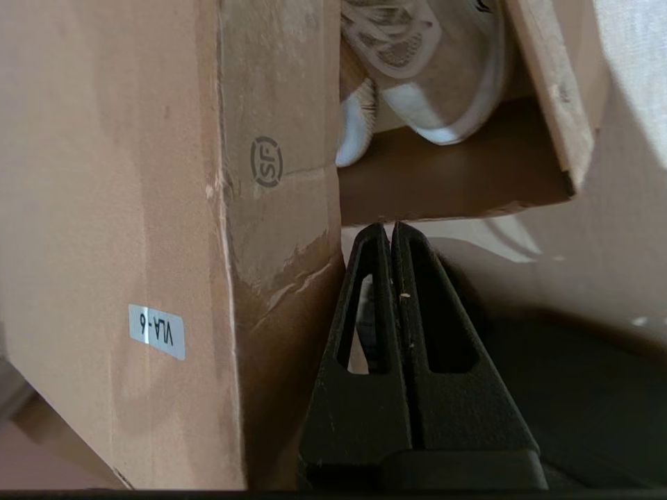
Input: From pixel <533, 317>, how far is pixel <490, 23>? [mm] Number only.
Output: 378
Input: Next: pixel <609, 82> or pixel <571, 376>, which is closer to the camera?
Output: pixel <609, 82>
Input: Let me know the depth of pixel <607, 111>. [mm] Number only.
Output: 330
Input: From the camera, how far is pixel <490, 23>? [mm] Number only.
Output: 309
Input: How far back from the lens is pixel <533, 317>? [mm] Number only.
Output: 558
